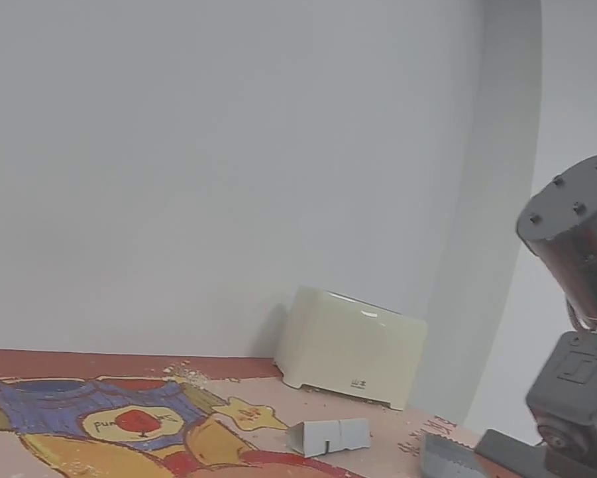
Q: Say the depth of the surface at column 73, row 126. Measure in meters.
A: 0.34 m
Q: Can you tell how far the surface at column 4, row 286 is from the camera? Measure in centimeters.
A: 29 cm
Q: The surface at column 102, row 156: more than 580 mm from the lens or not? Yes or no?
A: no
